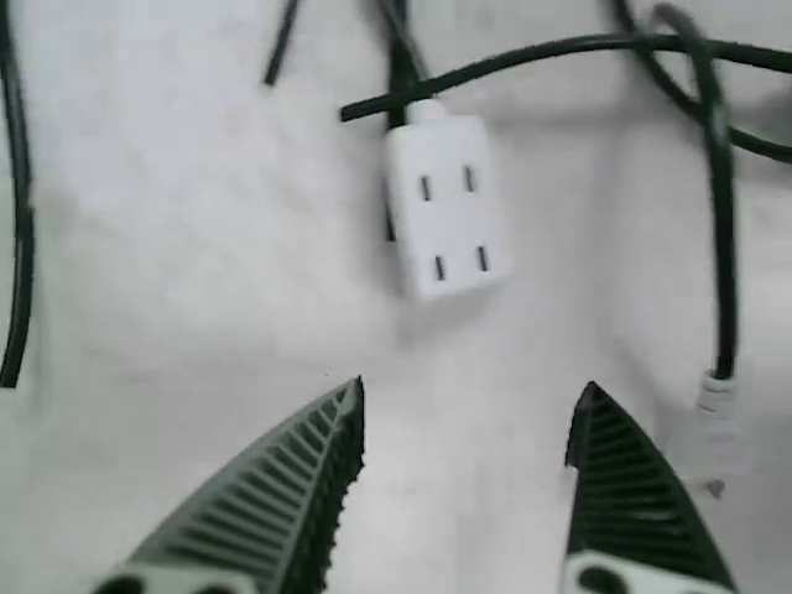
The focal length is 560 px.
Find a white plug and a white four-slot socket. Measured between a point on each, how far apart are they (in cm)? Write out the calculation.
White plug: at (715, 418), depth ≈ 17.9 cm
White four-slot socket: at (447, 224), depth ≈ 16.7 cm
Difference in the image plane ≈ 10.6 cm
Depth difference = 17.9 − 16.7 = 1.2 cm
Total distance = √(difference in the image plane² + depth difference²) = √(10.6² + 1.2²) = 10.7 cm
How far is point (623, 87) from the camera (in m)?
0.17
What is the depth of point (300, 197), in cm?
18.1
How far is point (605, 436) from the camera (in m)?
0.10
